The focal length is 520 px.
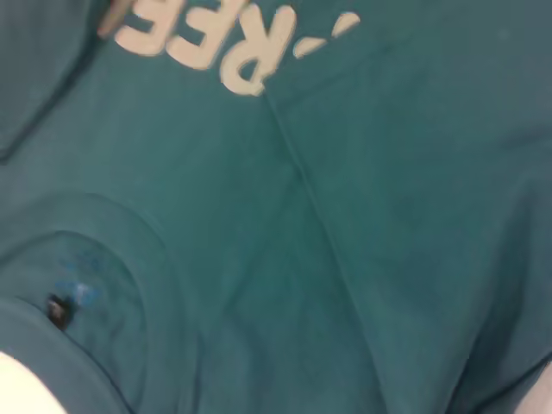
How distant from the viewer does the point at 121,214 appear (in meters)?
0.29

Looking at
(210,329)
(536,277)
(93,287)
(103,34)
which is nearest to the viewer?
(536,277)

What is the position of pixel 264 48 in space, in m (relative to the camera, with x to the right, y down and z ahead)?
(-0.009, -0.086, 0.283)

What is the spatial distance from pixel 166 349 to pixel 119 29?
20.3 cm

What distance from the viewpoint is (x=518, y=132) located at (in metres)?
0.22

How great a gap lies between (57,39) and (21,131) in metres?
0.07

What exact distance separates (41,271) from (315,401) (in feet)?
0.58

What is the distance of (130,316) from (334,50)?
0.17m

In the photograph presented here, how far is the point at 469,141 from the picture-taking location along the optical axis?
8.84 inches

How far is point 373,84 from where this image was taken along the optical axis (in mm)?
250

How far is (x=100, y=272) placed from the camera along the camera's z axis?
0.28 m

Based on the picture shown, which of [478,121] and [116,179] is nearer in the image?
[478,121]

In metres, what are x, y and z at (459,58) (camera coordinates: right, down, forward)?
(0.080, -0.068, 0.237)

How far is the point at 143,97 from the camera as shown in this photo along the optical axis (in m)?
0.31

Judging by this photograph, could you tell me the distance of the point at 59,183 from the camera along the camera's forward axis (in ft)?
1.04

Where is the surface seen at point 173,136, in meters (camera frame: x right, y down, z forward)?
(-0.060, -0.040, 0.292)

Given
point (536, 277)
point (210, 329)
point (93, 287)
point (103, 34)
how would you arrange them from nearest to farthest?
point (536, 277)
point (210, 329)
point (93, 287)
point (103, 34)

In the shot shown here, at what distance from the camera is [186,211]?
273 mm

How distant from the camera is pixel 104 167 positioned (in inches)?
12.01

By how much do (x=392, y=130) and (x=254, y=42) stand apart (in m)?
0.10

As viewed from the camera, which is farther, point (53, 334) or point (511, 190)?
point (53, 334)

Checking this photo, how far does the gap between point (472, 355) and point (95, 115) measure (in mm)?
248

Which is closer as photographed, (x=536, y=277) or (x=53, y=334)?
(x=536, y=277)
